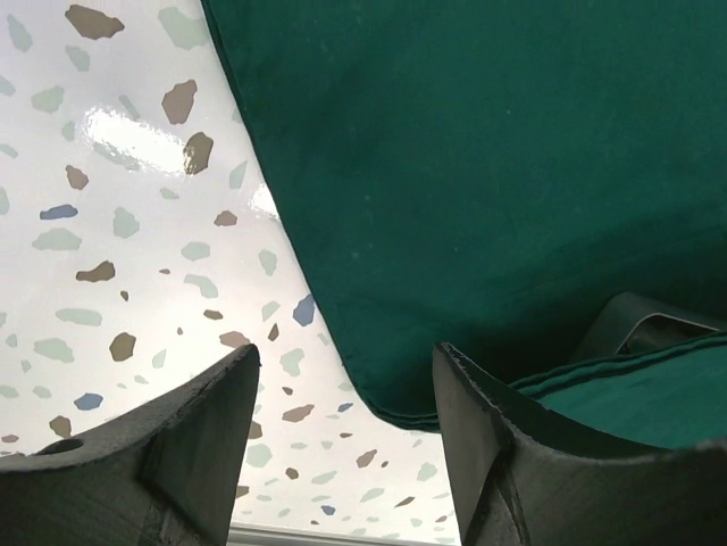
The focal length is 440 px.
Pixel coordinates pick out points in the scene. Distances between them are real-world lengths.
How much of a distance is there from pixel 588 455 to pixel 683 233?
0.289 meters

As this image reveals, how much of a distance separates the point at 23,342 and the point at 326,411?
0.178 m

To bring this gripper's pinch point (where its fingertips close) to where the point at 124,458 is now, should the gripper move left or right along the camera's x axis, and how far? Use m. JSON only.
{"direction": "left", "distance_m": 0.029}

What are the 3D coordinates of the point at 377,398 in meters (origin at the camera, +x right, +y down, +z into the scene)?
(0.005, 0.083, 0.301)

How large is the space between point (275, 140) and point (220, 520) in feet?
0.519

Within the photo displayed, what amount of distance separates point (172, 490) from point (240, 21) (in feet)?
0.577

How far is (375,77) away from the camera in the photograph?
0.664 ft

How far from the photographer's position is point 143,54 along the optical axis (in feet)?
0.594

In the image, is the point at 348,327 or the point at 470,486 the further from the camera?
the point at 348,327

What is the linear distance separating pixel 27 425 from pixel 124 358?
0.075 meters

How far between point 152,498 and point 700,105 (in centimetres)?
30.7

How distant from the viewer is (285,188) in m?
0.219

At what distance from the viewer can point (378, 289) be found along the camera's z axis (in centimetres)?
25.9

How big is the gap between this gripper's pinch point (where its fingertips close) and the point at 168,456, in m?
0.075

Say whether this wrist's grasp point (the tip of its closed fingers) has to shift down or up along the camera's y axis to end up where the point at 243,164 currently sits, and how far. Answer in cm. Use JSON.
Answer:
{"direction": "up", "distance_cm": 7.8}

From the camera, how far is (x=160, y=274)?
229 mm

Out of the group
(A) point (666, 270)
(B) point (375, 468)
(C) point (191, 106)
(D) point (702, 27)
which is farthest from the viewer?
(B) point (375, 468)

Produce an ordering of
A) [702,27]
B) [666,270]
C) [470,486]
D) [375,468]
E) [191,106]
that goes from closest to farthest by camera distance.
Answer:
[470,486] → [191,106] → [702,27] → [666,270] → [375,468]

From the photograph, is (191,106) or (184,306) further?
(184,306)

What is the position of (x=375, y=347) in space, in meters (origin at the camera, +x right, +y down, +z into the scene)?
(0.003, 0.045, 0.280)

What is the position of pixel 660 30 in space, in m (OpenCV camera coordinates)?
(0.144, -0.122, 0.218)

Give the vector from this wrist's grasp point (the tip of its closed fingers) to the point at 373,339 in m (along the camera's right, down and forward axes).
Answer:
(0.010, 0.015, 0.128)

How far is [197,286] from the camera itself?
0.776ft

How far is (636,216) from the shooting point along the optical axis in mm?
272

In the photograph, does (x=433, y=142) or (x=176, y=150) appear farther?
(x=433, y=142)

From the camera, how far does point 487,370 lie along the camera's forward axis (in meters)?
0.311

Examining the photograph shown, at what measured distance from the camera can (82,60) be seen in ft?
0.583
